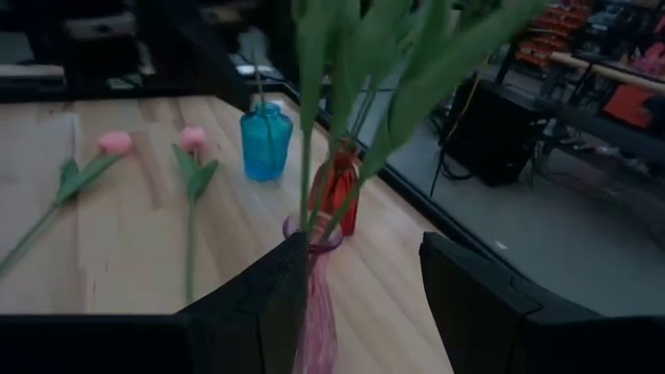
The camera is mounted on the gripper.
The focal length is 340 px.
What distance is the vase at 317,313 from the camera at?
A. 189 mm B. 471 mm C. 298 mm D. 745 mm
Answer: C
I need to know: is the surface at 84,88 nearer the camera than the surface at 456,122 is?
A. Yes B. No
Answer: A
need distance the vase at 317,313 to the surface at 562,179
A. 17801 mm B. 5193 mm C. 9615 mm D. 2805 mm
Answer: D
